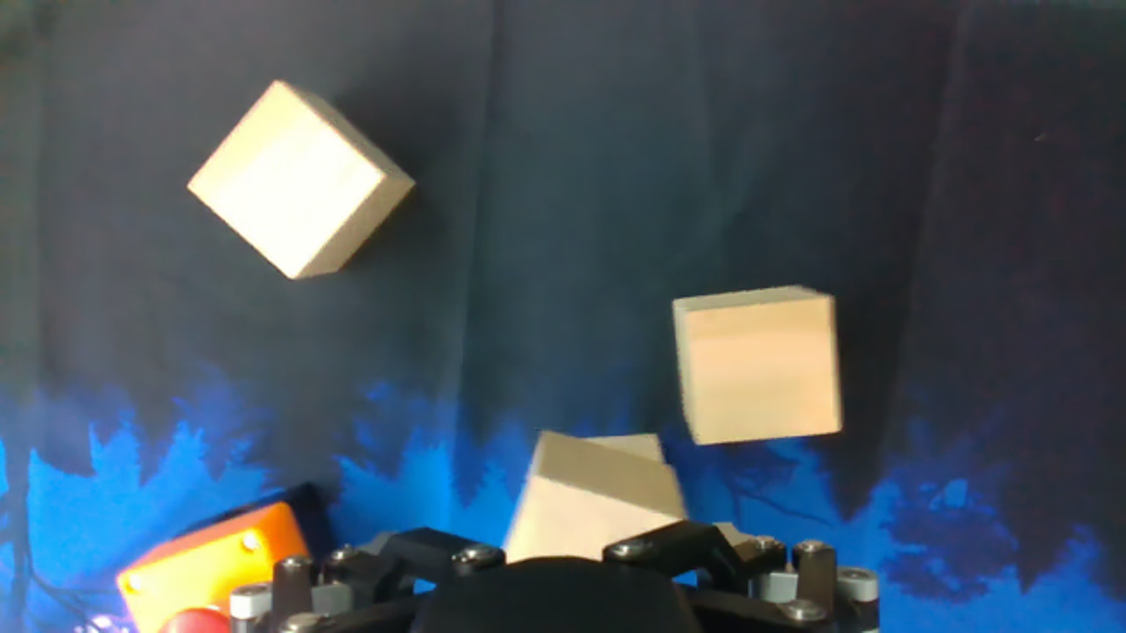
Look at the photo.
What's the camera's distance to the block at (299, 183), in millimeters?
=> 338 mm
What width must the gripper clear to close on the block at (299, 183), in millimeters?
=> 75 mm
